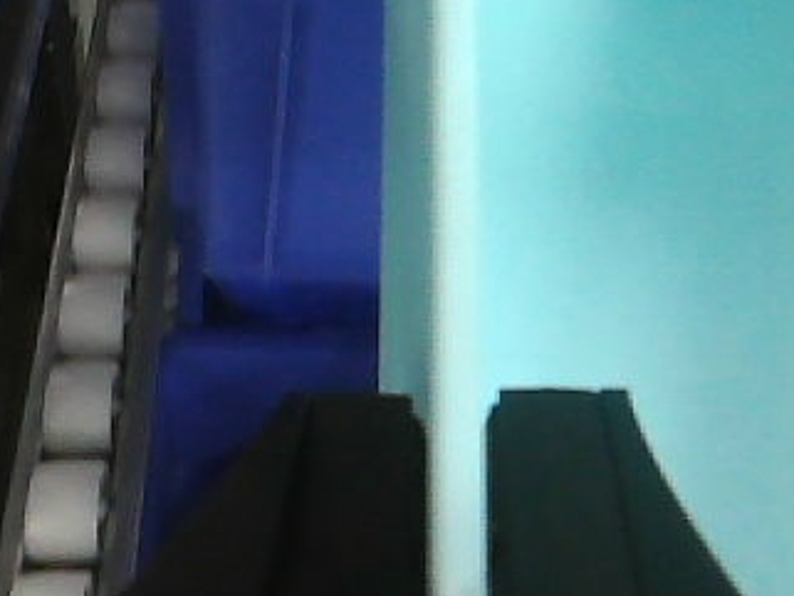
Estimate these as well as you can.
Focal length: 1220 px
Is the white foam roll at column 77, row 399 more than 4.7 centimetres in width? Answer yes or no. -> No.
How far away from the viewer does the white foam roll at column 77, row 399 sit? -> I'd estimate 431 millimetres.
